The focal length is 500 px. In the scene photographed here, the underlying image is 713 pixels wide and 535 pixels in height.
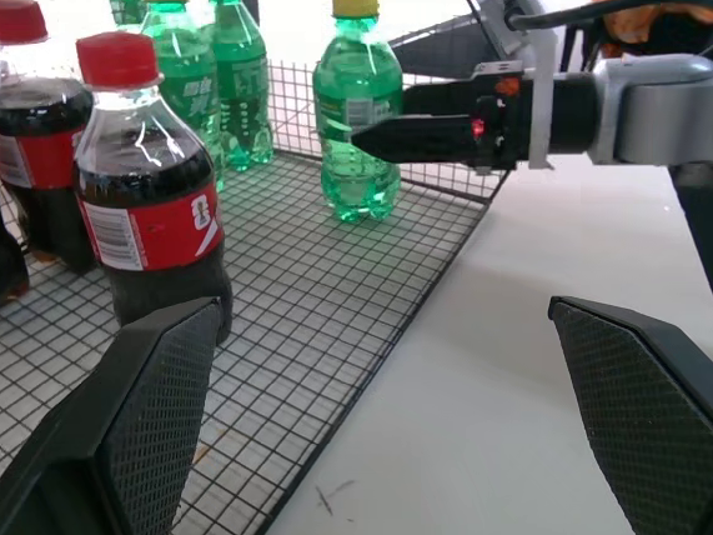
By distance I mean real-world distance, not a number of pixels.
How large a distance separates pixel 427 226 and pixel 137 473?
33.4 centimetres

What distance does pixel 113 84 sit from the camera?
197 millimetres

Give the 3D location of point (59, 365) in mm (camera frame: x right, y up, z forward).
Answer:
(-160, -53, 259)

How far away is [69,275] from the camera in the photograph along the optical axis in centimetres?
31.8

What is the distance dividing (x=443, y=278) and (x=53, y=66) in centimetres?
26.8

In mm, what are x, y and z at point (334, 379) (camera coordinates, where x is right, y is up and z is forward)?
(-12, -58, 258)

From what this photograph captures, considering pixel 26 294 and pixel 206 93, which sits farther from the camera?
pixel 206 93

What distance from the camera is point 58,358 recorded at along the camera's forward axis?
263mm

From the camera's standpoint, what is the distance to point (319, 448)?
22.4 cm

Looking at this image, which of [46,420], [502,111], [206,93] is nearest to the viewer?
[46,420]

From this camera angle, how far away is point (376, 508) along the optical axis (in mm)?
204

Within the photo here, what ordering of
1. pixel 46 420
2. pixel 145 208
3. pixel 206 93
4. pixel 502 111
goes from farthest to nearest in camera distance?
pixel 206 93 > pixel 502 111 > pixel 145 208 > pixel 46 420

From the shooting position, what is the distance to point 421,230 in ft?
1.24

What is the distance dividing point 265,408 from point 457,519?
0.10m

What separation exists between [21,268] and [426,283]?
0.808 feet

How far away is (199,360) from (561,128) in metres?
0.25

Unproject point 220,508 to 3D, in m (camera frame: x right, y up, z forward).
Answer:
(-0.056, -0.099, 0.201)

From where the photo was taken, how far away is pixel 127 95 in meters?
0.20

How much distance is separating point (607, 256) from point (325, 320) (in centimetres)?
21.4

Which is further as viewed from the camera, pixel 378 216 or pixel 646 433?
pixel 378 216

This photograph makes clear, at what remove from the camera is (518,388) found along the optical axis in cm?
25.8

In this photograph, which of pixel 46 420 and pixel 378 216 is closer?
pixel 46 420

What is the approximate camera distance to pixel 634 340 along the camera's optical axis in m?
0.08
